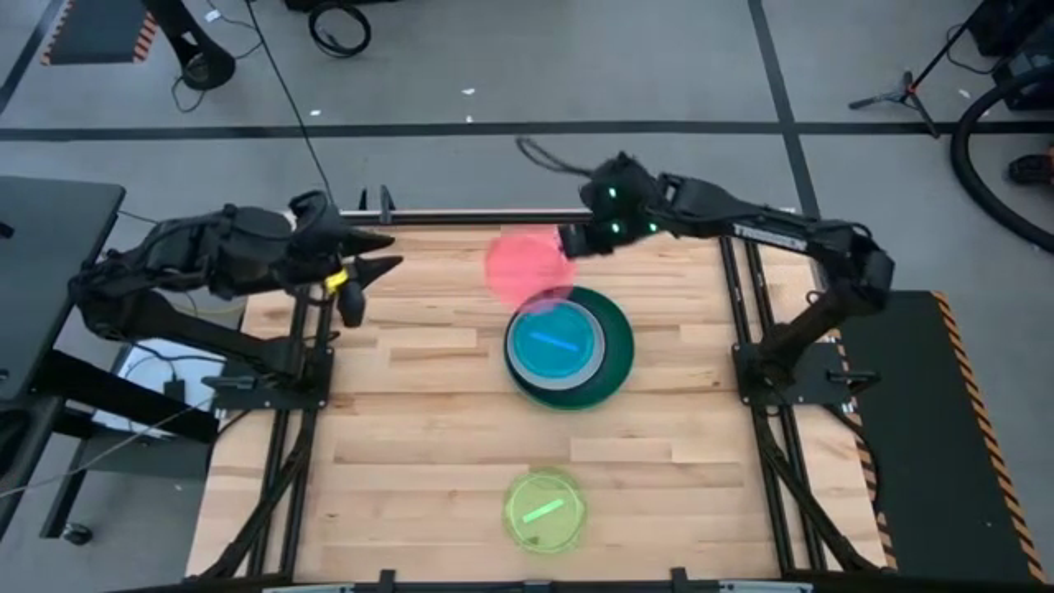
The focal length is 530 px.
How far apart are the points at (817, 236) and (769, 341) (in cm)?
28.9
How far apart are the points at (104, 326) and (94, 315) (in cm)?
2.0
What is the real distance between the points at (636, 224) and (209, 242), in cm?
55.0
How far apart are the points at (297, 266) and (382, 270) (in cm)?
10.6
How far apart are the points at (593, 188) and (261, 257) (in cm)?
48.0
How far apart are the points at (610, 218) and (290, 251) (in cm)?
46.1
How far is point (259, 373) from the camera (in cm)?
89.8
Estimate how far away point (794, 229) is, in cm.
67.3
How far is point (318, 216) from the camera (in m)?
0.579
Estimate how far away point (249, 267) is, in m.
0.538
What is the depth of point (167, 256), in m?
0.546
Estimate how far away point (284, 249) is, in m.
0.605
